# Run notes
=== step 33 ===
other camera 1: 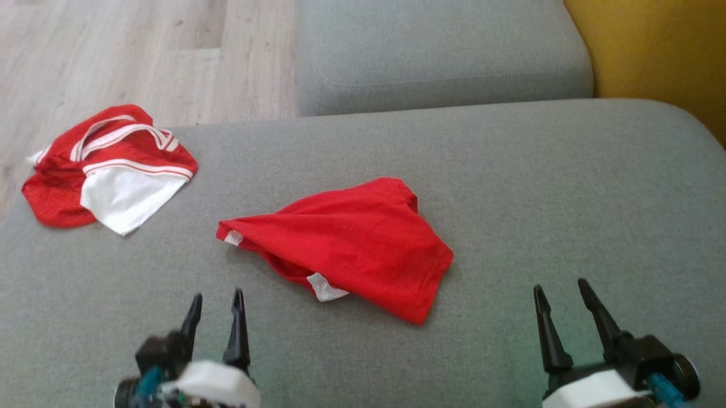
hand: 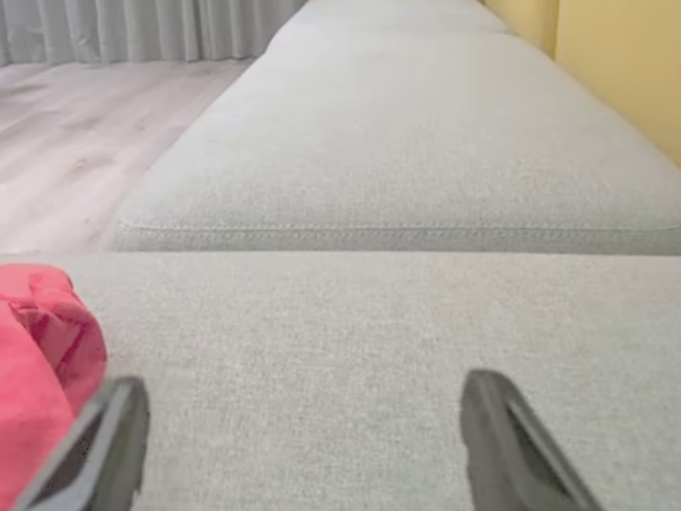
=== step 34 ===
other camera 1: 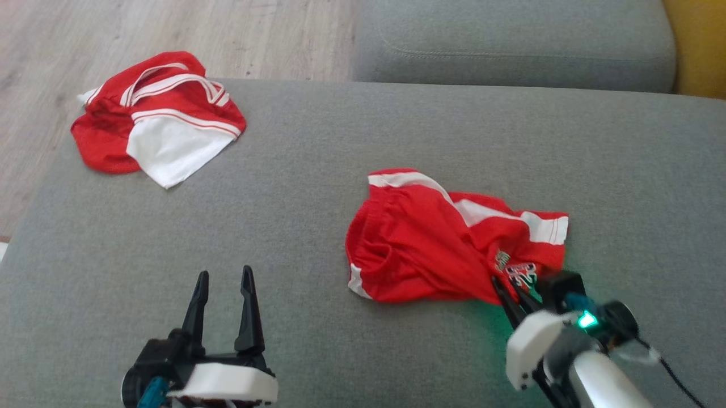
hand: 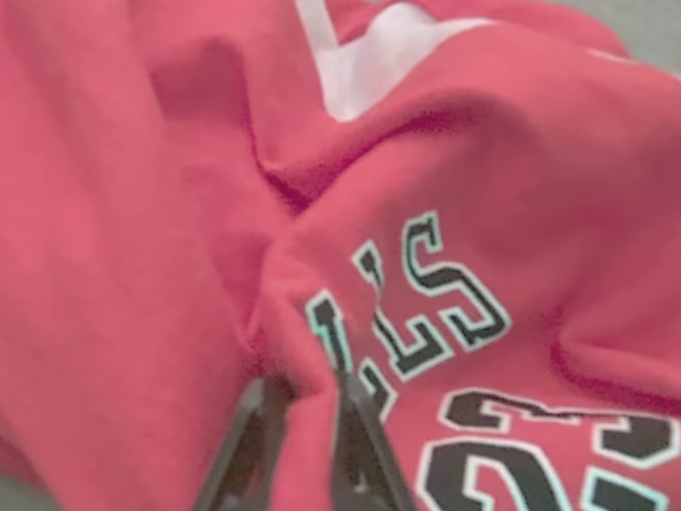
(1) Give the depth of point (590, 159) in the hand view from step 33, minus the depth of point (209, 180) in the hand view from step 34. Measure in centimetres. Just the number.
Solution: 60.4
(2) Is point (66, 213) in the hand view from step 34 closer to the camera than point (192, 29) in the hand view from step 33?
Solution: yes
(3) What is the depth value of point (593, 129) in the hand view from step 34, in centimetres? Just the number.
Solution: 12.0
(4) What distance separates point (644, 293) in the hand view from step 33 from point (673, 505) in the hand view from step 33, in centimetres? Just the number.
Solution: 18.0
